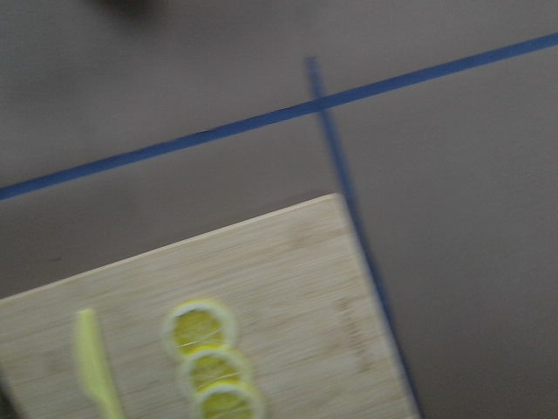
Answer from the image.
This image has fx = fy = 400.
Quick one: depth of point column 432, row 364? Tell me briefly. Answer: In this image, the depth of point column 432, row 364 is roughly 37.0 cm.
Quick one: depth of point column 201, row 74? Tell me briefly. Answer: In this image, the depth of point column 201, row 74 is roughly 34.5 cm.
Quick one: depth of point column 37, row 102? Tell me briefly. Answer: In this image, the depth of point column 37, row 102 is roughly 34.4 cm.
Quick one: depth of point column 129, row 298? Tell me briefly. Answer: In this image, the depth of point column 129, row 298 is roughly 33.7 cm.
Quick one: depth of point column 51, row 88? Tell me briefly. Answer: In this image, the depth of point column 51, row 88 is roughly 34.3 cm.
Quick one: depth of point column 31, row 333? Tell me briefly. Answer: In this image, the depth of point column 31, row 333 is roughly 33.8 cm.
